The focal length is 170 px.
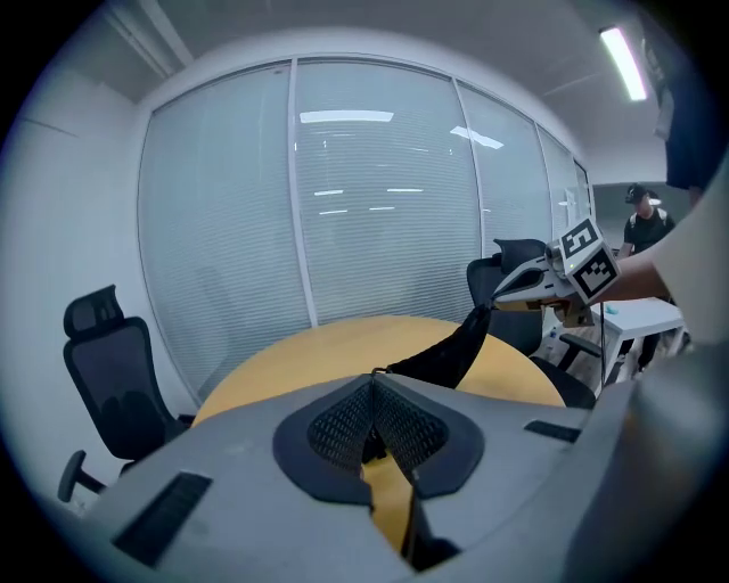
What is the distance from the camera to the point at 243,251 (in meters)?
0.72

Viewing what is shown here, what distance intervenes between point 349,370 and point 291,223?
0.68 m

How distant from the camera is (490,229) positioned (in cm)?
94.4

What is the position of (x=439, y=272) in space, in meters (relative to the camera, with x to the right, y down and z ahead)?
(0.421, -0.105, 0.947)

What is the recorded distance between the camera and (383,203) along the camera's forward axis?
2.641 feet

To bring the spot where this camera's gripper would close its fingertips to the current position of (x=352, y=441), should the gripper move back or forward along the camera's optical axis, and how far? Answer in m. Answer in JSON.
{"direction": "back", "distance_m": 0.032}

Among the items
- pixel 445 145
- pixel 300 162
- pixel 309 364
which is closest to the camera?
pixel 309 364

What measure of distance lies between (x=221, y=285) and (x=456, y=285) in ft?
4.33

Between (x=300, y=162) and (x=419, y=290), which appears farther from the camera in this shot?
(x=419, y=290)

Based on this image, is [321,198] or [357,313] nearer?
[321,198]

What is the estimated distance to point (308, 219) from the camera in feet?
2.48

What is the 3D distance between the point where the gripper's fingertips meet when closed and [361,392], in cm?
2.2

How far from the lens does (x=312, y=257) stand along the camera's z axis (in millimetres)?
800

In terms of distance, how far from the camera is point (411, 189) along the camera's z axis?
81.4 centimetres

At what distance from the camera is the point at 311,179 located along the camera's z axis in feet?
2.34

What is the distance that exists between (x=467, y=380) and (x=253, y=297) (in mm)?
940

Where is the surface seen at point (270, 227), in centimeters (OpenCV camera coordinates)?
(-45.2, -30.1, 72.3)

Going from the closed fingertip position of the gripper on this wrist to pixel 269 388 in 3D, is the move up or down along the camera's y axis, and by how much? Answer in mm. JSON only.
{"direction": "down", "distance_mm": 230}

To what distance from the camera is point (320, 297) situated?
0.85 meters

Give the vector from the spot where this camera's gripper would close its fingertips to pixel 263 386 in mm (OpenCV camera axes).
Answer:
(-312, 231, 317)

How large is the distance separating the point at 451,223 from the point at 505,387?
2.844 ft

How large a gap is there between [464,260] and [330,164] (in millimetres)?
916

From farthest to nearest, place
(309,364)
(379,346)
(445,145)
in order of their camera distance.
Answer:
(445,145) > (379,346) > (309,364)

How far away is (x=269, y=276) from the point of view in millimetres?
771

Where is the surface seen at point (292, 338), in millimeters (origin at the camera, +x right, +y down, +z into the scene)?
(-334, 217, 725)

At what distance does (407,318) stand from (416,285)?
0.21m

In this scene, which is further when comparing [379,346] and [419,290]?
[419,290]
